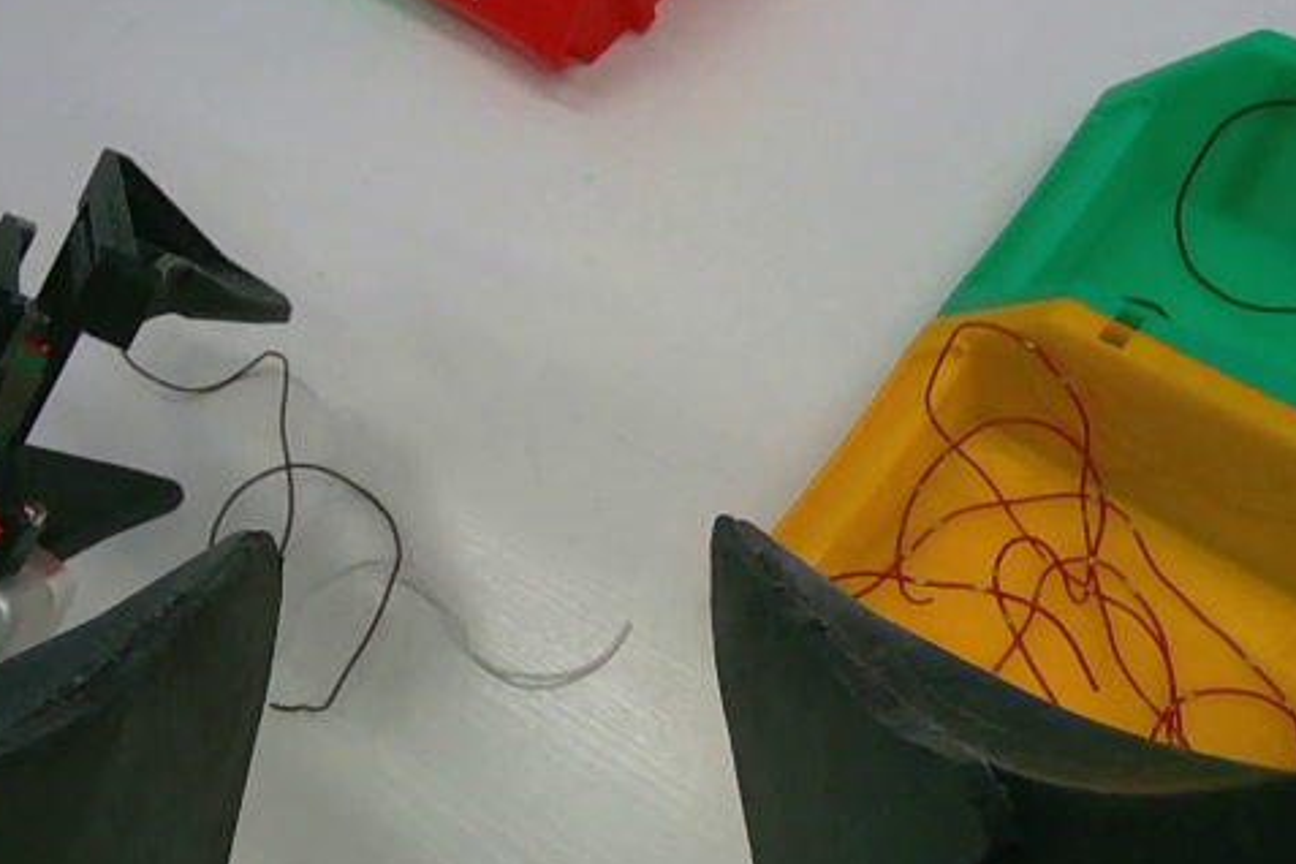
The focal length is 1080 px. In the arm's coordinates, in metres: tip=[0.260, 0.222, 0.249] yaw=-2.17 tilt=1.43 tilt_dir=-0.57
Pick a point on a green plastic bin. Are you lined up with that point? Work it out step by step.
Green plastic bin: pixel (1215, 210)
Where the gripper would land if lowered vertically: (673, 842)
Error right in the image ≈ 0.215 m
Error up in the image ≈ 0.199 m
Image right, in the arm's axes = (cos(yaw), sin(yaw)) = (cos(-2.17), sin(-2.17)) = (-0.564, -0.826)
Image up, in the arm's axes = (-sin(yaw), cos(yaw)) = (0.826, -0.564)
Move = error right * image right + error up * image up = 0.215 * (-0.564, -0.826) + 0.199 * (0.826, -0.564) = (0.043, -0.290) m
Target = tip + move = (0.260, 0.222) + (0.043, -0.290) = (0.303, -0.068) m
Length of the move = sqrt(0.043^2 + (-0.290)^2) = 0.293 m
Lined up (within 0.02 m)? 0.293 >= 0.02, so no
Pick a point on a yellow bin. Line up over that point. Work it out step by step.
Yellow bin: pixel (1071, 504)
Where the gripper would land if lowered vertically: (673, 842)
Error right in the image ≈ 0.140 m
Error up in the image ≈ 0.094 m
Image right, in the arm's axes = (cos(yaw), sin(yaw)) = (cos(-2.17), sin(-2.17)) = (-0.564, -0.826)
Image up, in the arm's axes = (-sin(yaw), cos(yaw)) = (0.826, -0.564)
Move = error right * image right + error up * image up = 0.140 * (-0.564, -0.826) + 0.094 * (0.826, -0.564) = (-0.001, -0.169) m
Target = tip + move = (0.260, 0.222) + (-0.001, -0.169) = (0.259, 0.053) m
Length of the move = sqrt((-0.001)^2 + (-0.169)^2) = 0.169 m
Already lined up (within 0.02 m)? 0.169 >= 0.02, so no
